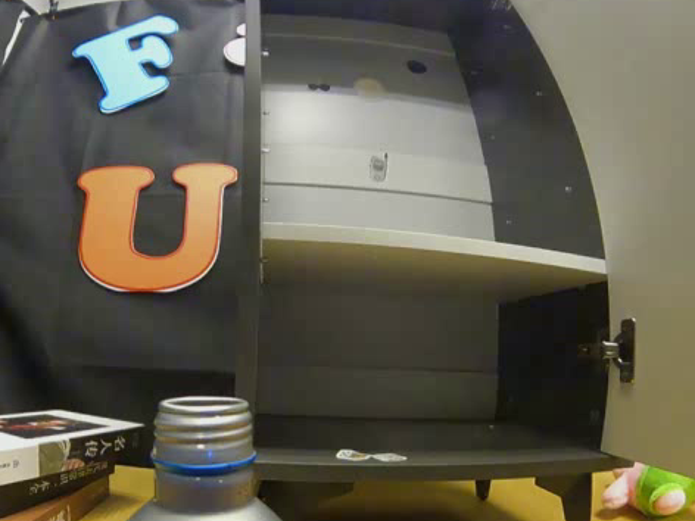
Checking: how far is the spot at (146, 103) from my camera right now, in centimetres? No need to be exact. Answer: 89 centimetres.
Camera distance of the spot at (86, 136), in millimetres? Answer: 845 millimetres.
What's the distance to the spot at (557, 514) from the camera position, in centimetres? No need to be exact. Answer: 52 centimetres.
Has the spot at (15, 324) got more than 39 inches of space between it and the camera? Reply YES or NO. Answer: NO.
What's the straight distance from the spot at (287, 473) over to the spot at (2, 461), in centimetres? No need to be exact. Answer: 25 centimetres.
